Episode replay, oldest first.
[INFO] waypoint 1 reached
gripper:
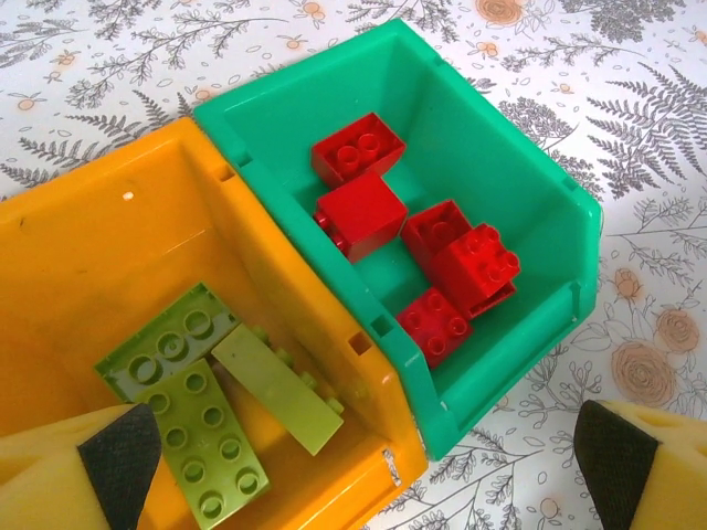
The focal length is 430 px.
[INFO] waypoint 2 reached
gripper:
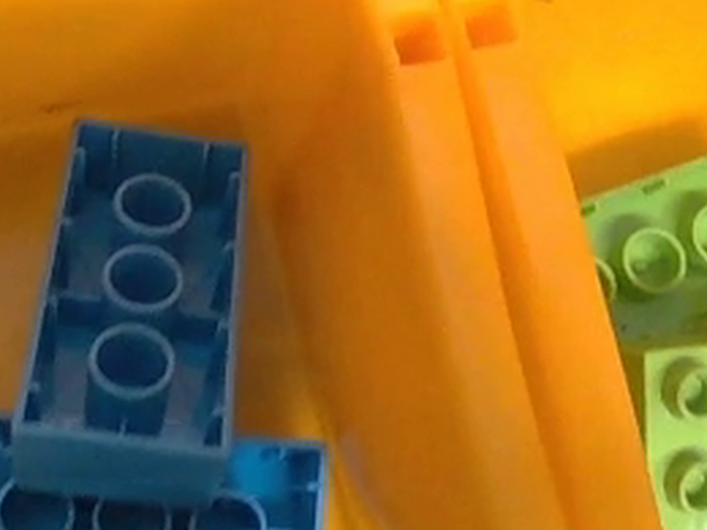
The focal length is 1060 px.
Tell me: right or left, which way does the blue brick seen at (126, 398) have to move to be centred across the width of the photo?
right
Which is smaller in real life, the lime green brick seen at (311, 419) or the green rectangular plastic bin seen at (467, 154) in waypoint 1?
the lime green brick
